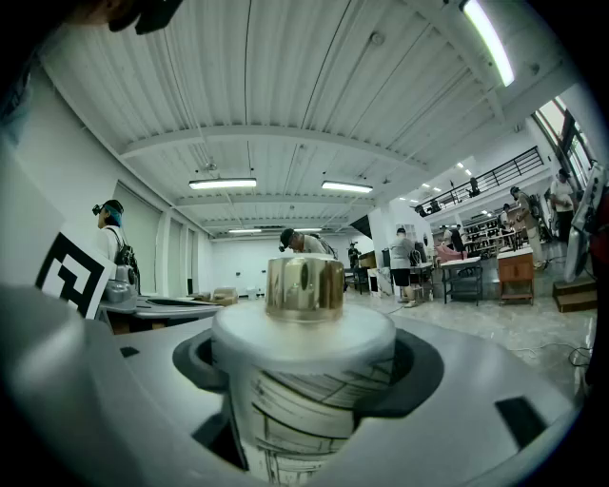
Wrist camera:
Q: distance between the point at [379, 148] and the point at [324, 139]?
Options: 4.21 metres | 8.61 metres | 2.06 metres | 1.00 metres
1.00 metres
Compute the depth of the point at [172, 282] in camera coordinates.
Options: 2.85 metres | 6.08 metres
2.85 metres
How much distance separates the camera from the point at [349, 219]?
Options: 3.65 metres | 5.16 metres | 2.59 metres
5.16 metres
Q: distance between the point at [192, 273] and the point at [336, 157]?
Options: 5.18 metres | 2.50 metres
5.18 metres
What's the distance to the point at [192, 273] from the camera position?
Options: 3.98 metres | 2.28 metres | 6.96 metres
3.98 metres
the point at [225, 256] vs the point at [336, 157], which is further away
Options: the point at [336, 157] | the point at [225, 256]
the point at [225, 256]
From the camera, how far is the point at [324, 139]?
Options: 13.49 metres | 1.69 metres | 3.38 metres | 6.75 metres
1.69 metres
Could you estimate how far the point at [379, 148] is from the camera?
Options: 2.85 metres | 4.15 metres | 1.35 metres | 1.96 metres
1.96 metres
